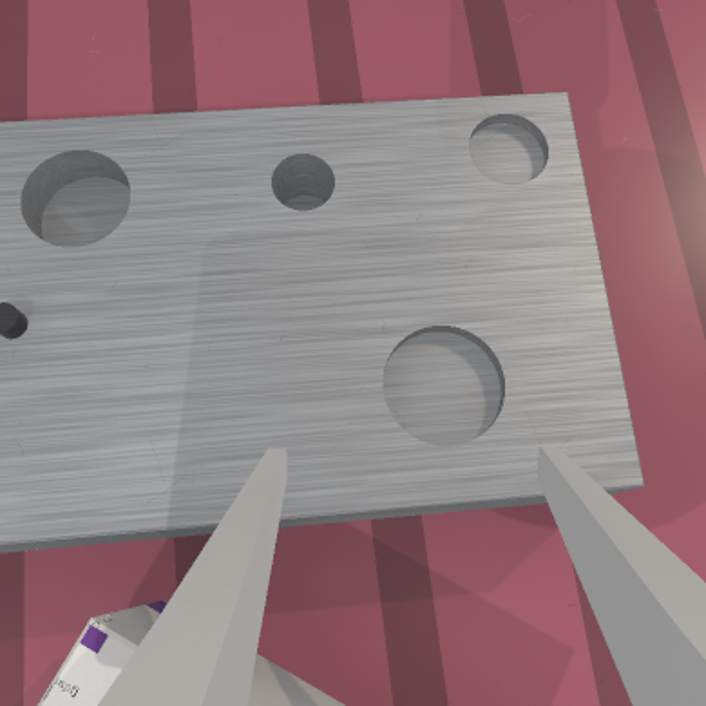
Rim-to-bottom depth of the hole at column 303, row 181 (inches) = 1
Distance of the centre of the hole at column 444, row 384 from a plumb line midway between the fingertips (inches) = 1
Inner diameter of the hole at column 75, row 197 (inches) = 1
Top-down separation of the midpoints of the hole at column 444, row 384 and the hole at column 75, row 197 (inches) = 4
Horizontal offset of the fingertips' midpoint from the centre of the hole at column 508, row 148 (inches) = 4
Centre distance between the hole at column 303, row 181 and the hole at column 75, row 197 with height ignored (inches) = 2
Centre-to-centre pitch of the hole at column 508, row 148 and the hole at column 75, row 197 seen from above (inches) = 4
